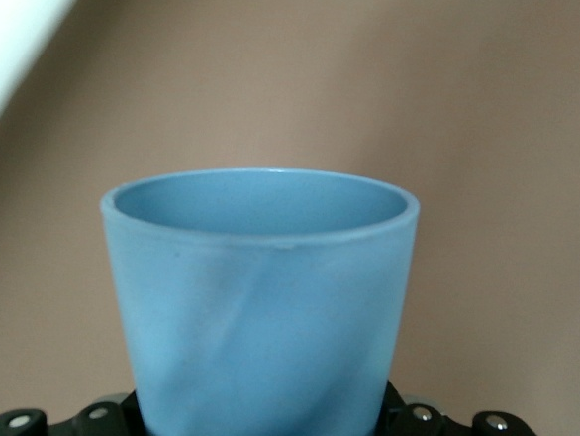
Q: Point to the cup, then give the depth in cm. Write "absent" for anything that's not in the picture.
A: (265, 316), 8 centimeters
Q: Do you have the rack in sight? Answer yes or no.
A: no
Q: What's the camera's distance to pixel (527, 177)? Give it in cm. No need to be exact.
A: around 47 centimeters
